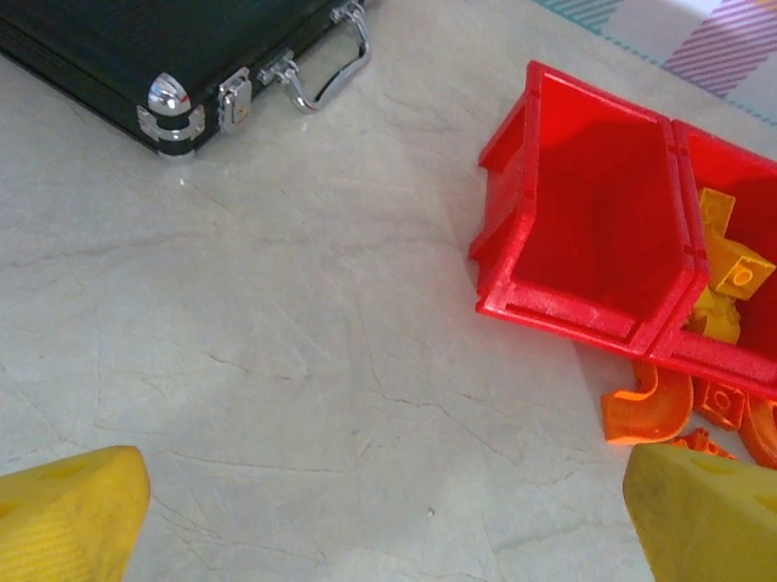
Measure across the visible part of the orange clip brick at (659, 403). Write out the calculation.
Real size ≈ 6.4 cm
Endpoints: (601, 403), (692, 403)
Apparent size = 692 − 601 = 91 px
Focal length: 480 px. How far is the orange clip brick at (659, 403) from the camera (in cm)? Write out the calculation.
Depth = focal length × real size ÷ apparent size = 480 × 6.4 ÷ 91 = 33.8 cm
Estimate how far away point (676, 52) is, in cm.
54.3
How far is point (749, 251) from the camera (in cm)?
36.3
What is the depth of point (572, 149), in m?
0.381
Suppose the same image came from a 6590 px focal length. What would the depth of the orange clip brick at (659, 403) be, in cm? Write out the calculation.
Depth = focal length × real size ÷ apparent size = 6590 × 6.4 ÷ 91 = 463.5 cm
